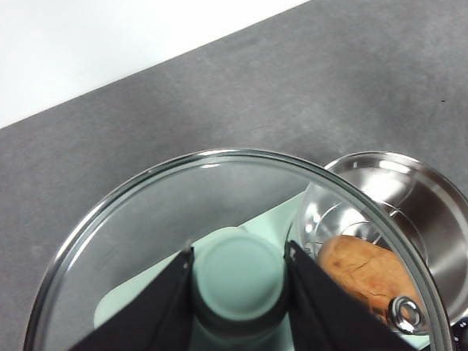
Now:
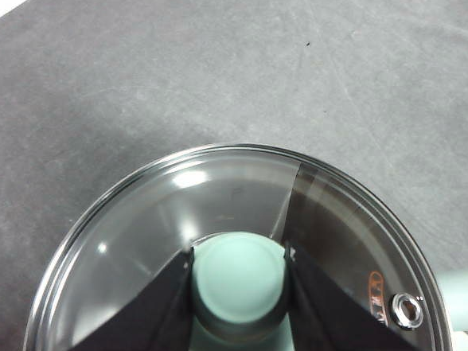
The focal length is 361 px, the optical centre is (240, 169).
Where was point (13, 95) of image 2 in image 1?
[239, 84]
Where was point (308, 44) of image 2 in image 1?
[443, 101]
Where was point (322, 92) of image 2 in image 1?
[445, 137]
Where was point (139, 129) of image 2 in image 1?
[312, 126]
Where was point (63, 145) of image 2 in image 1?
[264, 122]
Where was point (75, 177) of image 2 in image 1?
[267, 144]
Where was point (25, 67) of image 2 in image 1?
[249, 68]
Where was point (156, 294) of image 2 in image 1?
on the gripper
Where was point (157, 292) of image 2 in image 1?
on the gripper
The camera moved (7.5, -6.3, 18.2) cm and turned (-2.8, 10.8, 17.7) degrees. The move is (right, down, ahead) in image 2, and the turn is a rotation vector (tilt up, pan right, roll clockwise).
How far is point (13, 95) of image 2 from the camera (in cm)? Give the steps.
Same point in image 1: (239, 84)
Lens distortion: small
Without the rotation = (239, 84) rotated by (2.8, -10.8, -17.7) degrees = (141, 78)
Shift in x = 141 - 13 = 128 px
Pixels from centre = 141 - 240 = -99 px
Depth = (focal length * move right - pixels from centre * move ahead) / shift = (361 * 7.5 - (-99) * 18.2) / 128 = (2707.5 - (-1801.8)) / 128 = 4509.3 / 128 = 35.2 cm
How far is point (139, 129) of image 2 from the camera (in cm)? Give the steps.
Same point in image 1: (312, 126)
Lens distortion: small
Without the rotation = (312, 126) rotated by (2.8, -10.8, -17.7) degrees = (225, 100)
Shift in x = 225 - 139 = 86 px
Pixels from centre = 225 - 240 = -15 px
Depth = (focal length * move right - pixels from centre * move ahead) / shift = (361 * 7.5 - (-15) * 18.2) / 86 = (2707.5 - (-273)) / 86 = 2980.5 / 86 = 34.7 cm
